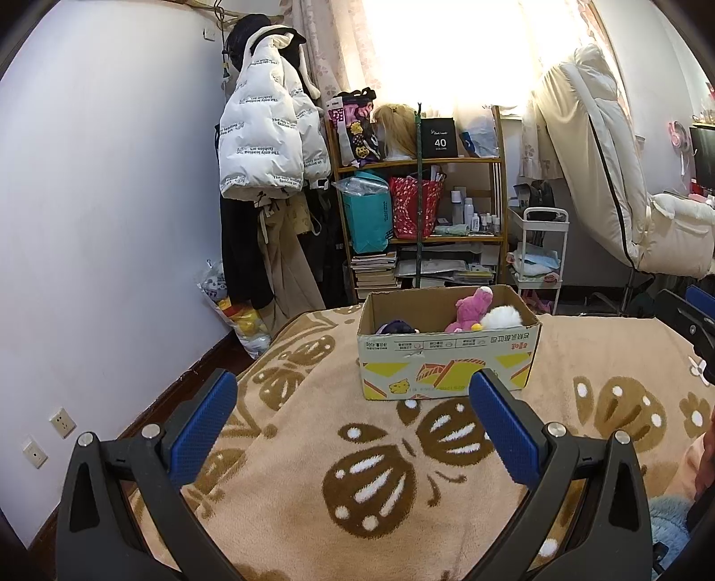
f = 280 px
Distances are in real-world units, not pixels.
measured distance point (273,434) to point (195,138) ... 1.283 metres.
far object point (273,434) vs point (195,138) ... Point (195,138).
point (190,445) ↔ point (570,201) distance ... 1.563 metres.
